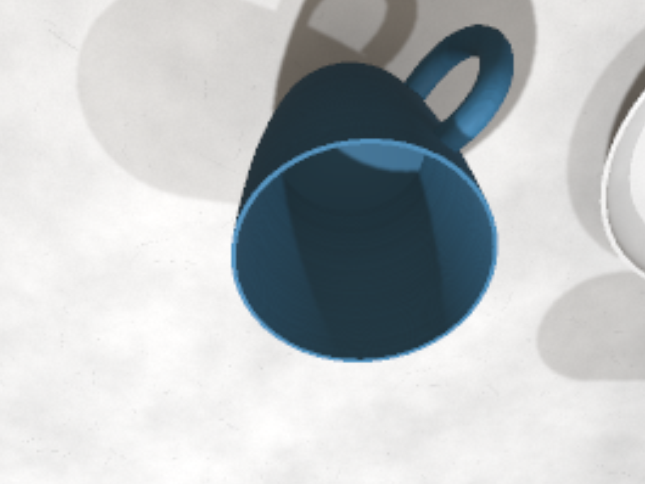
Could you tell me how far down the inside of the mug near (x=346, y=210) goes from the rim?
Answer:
8.8 cm
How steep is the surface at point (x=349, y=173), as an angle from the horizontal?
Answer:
0 degrees
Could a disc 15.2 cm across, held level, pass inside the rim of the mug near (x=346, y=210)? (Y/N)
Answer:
N
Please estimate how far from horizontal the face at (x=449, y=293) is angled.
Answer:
89 degrees
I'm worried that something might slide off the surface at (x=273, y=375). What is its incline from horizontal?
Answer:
0 degrees
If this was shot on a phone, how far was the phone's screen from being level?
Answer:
32 degrees
